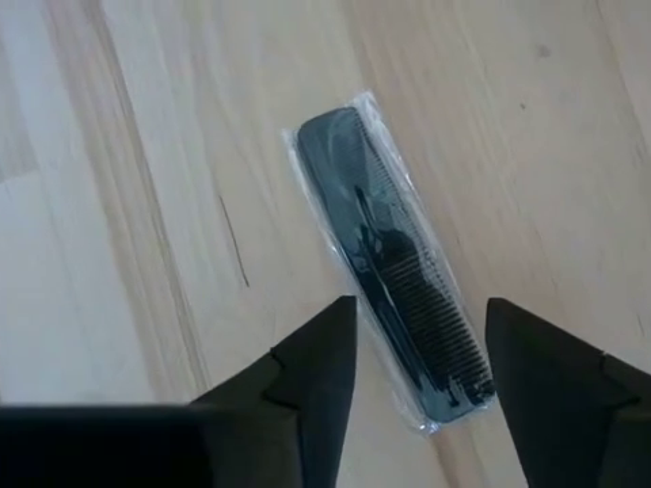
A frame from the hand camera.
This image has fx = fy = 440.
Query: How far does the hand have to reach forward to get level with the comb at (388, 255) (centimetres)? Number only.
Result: 6.1
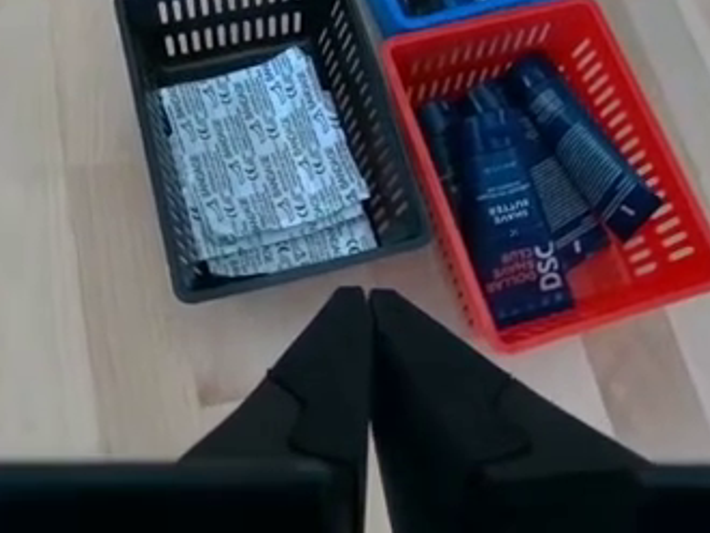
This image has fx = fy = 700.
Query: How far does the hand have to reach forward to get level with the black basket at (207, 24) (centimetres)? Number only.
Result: 27.0
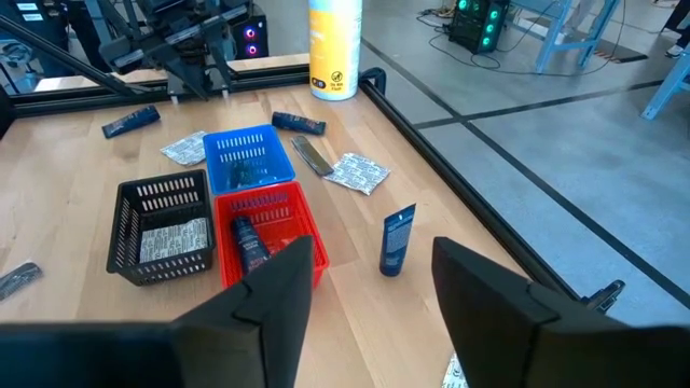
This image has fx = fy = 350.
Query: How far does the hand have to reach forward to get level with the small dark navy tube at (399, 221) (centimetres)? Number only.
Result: 25.1
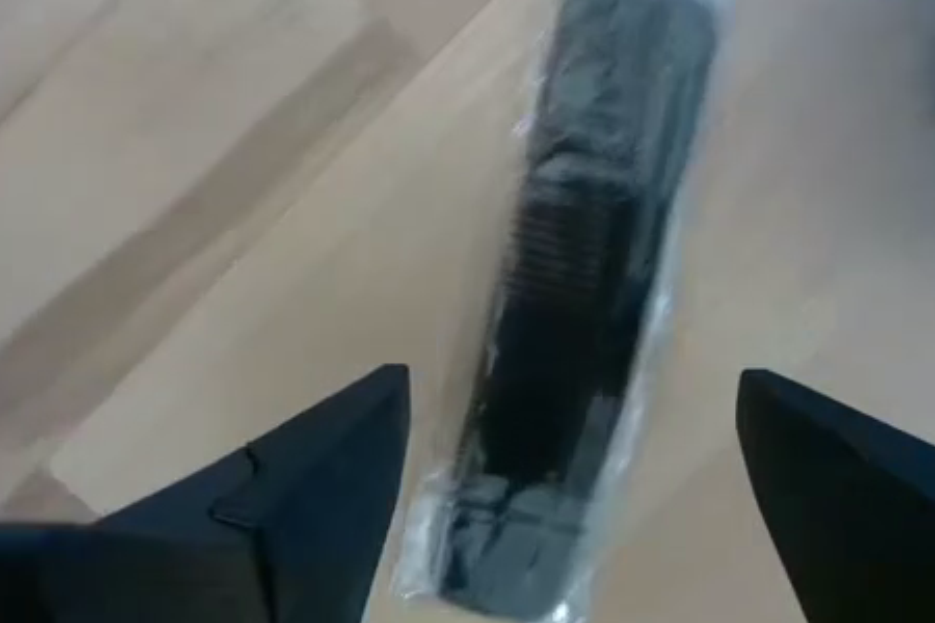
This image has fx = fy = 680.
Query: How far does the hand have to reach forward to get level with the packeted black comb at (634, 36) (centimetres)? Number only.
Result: 3.9
